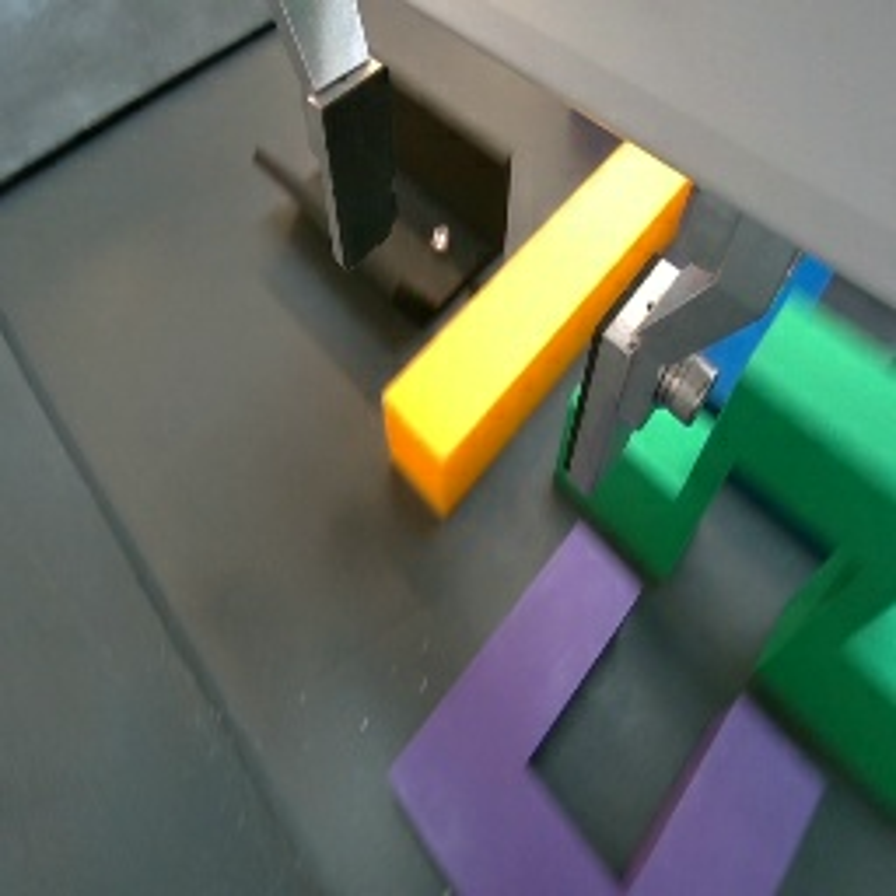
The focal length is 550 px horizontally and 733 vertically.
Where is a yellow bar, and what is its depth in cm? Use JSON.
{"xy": [463, 397], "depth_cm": 23.2}
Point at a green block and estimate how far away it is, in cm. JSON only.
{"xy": [810, 425], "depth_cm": 14.9}
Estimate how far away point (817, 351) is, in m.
0.157
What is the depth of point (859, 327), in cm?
29.2
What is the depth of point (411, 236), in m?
0.322
